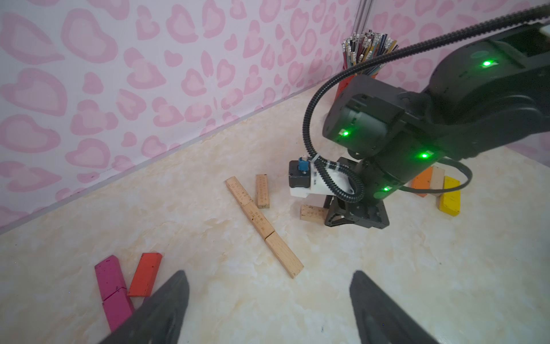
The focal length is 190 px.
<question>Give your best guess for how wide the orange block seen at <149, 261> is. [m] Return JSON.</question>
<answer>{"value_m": 0.033}</answer>
